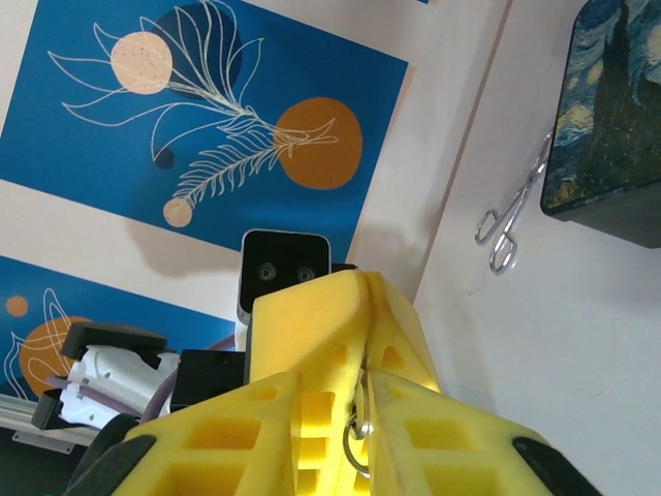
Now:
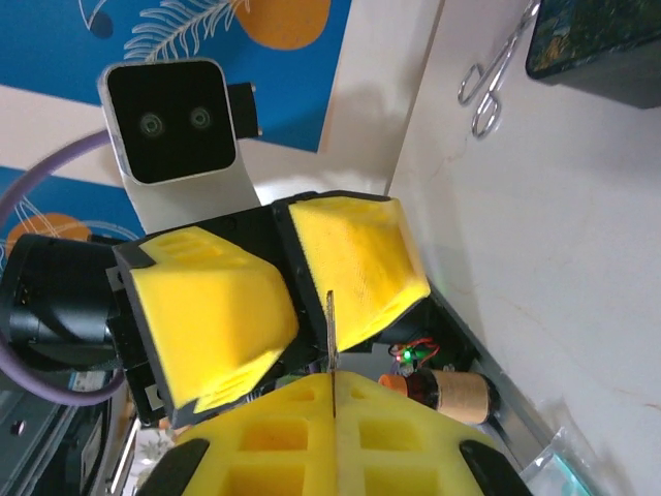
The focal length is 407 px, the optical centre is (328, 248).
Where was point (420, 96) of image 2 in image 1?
[439, 237]
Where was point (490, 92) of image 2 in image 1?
[505, 233]
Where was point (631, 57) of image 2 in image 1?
[633, 197]
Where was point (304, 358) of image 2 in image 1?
hidden
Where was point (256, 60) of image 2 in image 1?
[292, 196]
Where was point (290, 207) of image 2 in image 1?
moved
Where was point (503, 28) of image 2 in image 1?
[514, 182]
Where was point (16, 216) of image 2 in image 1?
[42, 316]
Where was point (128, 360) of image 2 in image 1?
moved
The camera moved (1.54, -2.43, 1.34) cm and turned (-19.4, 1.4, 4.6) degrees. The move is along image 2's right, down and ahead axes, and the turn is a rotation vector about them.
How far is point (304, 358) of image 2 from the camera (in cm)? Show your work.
Same point in image 1: hidden, so can't triangulate
Depth ≈ 16.4 cm
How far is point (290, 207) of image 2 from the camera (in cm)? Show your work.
Same point in image 1: it moved, so can't triangulate
Depth ≈ 15.3 cm
